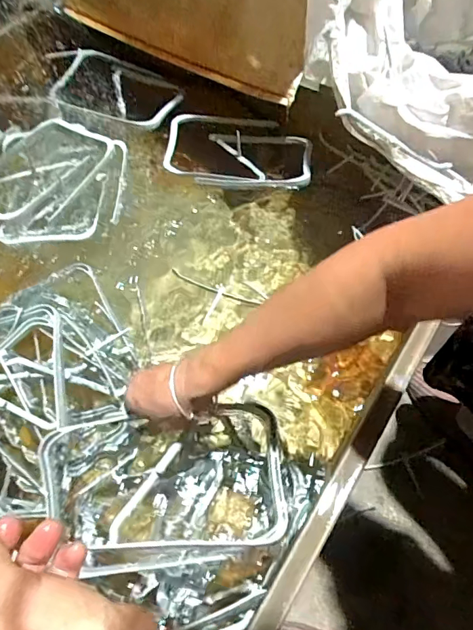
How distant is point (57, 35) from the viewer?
3.088 ft

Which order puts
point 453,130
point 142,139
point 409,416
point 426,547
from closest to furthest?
point 453,130, point 426,547, point 409,416, point 142,139

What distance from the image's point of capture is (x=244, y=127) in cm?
83.6

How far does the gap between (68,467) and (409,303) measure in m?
0.42

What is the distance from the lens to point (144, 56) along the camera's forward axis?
2.925 ft

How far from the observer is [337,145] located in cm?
79.5

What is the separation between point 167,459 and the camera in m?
0.47

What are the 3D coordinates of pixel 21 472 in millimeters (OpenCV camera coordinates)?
(-250, 183, 531)

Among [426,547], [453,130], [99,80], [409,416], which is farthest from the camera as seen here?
[99,80]

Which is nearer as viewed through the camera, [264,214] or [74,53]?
[264,214]

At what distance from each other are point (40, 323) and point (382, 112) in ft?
1.73

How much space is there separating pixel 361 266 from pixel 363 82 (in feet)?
1.45

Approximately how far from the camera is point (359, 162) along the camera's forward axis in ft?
2.54

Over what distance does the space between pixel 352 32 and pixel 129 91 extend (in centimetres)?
42.9

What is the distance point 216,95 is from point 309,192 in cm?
28.7

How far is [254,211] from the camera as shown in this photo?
2.420 feet

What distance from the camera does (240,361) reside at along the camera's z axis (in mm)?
388

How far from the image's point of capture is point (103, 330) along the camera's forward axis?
24.64 inches

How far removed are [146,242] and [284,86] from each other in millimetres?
362

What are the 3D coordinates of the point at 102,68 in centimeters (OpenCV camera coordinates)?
(-27.5, -50.7, 94.0)

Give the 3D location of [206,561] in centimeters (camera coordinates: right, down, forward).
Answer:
(-3.1, 25.0, 46.4)

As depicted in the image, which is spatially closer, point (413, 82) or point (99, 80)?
point (413, 82)

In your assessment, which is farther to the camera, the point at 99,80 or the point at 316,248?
the point at 99,80
